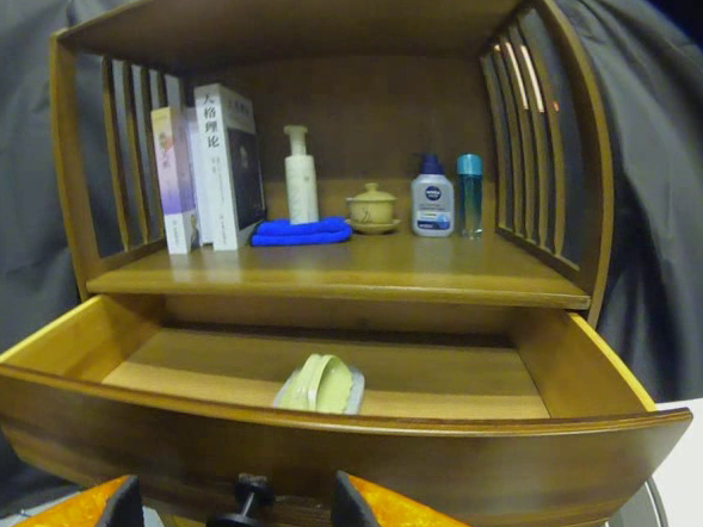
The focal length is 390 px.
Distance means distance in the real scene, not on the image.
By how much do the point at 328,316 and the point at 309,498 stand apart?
0.32m

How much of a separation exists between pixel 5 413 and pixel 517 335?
0.55m

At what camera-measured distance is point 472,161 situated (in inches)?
21.37

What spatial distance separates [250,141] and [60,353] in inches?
17.60

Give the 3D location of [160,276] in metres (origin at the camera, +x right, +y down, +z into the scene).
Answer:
(-0.200, 0.011, 0.379)

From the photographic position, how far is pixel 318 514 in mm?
176

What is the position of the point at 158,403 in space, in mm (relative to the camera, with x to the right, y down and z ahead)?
(-98, 82, 171)

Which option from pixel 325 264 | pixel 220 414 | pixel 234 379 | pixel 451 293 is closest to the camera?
pixel 220 414

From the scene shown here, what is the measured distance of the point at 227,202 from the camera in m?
0.49

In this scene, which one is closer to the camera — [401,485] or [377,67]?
[401,485]

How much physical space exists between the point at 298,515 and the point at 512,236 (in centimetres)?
50.9

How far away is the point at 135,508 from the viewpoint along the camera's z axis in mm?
99

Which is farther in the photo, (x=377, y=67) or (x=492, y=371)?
(x=377, y=67)

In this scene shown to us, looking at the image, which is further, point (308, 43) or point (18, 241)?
point (18, 241)

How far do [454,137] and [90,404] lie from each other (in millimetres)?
655

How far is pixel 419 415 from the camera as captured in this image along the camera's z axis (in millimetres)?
328

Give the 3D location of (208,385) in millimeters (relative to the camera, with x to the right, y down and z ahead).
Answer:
(-140, 139, 353)

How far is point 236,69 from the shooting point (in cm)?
61.8

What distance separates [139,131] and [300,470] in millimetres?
562

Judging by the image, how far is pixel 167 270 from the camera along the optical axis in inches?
16.12

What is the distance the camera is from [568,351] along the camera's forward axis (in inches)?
12.35

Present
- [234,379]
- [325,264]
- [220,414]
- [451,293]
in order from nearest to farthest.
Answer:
[220,414] → [451,293] → [234,379] → [325,264]

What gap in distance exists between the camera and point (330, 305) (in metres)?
0.48
